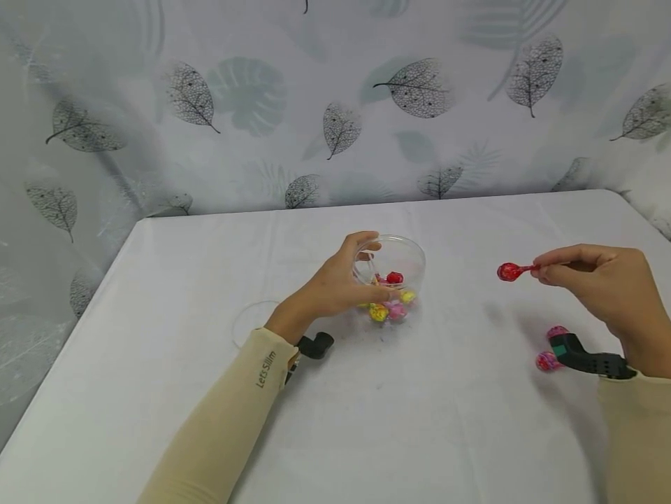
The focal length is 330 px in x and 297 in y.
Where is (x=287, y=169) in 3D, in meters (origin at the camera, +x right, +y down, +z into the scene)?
(-0.099, -0.191, 0.689)

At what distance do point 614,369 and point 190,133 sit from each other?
720mm

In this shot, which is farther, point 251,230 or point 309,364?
point 251,230

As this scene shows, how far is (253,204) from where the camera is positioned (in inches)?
29.04

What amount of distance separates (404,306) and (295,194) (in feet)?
1.251

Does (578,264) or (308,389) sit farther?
(308,389)

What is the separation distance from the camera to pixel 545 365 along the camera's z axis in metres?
0.418

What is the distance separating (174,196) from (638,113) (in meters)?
0.899

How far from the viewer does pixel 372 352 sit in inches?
18.32

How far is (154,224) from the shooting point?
0.709m

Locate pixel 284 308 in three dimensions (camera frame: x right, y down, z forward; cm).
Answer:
(-6.4, 7.8, 41.2)

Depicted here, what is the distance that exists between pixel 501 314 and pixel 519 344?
0.054 m

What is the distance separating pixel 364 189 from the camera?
0.724 meters

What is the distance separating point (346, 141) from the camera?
0.629m

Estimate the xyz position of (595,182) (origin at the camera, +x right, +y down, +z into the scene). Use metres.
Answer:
(0.566, -0.168, 0.716)

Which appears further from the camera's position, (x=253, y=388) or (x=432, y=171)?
(x=432, y=171)

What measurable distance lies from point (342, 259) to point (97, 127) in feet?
1.643

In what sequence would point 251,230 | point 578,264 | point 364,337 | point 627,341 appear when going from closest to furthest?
point 627,341 → point 578,264 → point 364,337 → point 251,230

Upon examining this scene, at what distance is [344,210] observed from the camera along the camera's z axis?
0.699 metres

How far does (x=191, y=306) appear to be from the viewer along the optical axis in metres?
0.544

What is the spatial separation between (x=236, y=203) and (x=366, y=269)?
0.380 meters

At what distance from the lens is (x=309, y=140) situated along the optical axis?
0.639 meters

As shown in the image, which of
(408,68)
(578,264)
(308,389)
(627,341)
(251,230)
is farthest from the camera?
(251,230)
